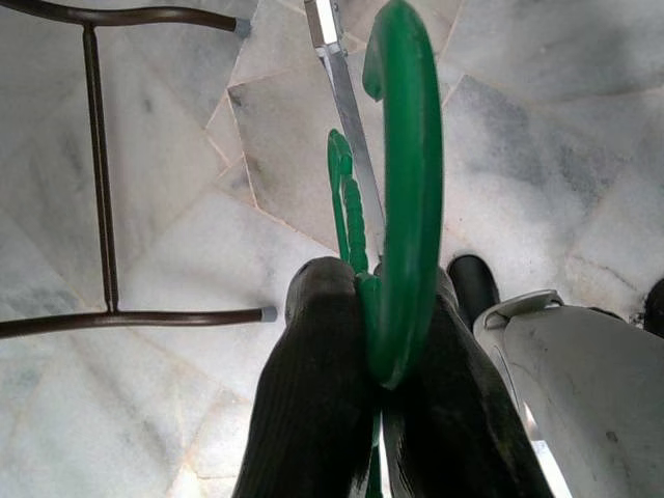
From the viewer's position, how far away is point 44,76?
2.459 feet

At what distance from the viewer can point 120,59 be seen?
27.73 inches

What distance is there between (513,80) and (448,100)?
92mm

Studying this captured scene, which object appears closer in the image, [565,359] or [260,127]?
[565,359]

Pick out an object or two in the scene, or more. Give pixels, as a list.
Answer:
- green hanger [407,177]

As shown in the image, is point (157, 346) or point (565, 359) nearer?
point (565, 359)

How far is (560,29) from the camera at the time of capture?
1.913 feet

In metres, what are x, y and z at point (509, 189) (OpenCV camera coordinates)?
(0.246, -0.082, 0.592)

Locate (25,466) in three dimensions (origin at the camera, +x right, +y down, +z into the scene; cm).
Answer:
(-53.6, 37.8, 73.0)

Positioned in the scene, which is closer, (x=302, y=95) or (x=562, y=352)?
(x=562, y=352)

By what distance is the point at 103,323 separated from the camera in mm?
554

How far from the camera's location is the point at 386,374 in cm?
5.9

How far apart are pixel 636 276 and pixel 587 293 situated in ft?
0.215

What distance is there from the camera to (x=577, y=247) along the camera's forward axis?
578 mm

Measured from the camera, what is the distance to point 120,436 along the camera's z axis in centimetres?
69.8

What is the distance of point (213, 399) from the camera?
0.669m

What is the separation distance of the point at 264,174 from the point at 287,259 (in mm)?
138

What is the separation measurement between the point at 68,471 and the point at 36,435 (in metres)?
0.085
